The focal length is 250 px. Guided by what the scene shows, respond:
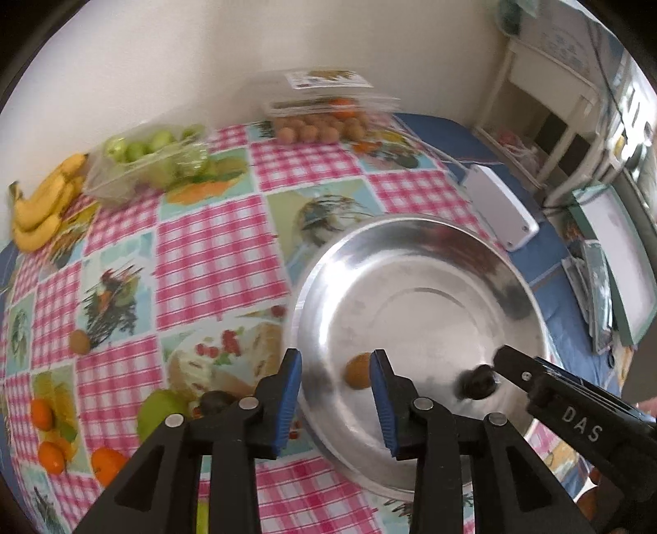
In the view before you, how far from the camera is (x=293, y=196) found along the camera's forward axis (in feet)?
0.82

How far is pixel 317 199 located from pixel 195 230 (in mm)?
130

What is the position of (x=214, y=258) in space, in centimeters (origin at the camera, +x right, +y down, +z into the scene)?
(-10.7, -2.8, 21.1)

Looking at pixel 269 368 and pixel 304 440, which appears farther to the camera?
pixel 269 368

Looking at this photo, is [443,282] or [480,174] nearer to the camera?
[443,282]

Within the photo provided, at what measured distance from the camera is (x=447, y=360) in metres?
0.19

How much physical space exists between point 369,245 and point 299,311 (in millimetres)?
86

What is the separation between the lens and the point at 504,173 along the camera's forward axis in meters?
0.35

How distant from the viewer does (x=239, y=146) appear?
0.30 m

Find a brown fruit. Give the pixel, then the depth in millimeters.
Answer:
[359,371], 165 millimeters

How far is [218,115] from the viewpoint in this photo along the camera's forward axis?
30.0 cm

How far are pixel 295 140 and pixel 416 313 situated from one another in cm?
27.1

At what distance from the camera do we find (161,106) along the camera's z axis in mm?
242

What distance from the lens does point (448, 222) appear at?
21.6 centimetres

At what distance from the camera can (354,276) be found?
209 millimetres

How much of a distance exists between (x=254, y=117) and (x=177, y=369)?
0.38 m

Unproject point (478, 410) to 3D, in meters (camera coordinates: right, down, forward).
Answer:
(0.124, 0.103, 0.171)

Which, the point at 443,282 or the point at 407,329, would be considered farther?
the point at 443,282
